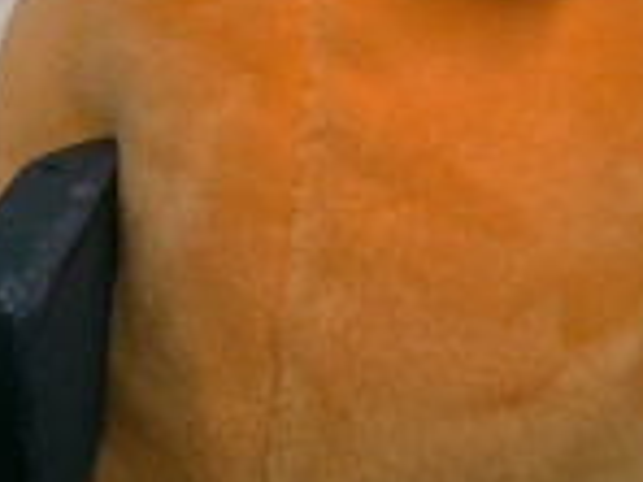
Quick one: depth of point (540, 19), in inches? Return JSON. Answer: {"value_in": 3.0}
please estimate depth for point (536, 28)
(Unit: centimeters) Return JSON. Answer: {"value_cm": 7.6}
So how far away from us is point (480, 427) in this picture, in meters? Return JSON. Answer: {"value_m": 0.071}
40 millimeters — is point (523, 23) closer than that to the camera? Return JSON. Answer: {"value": false}
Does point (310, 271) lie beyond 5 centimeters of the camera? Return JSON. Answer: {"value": true}
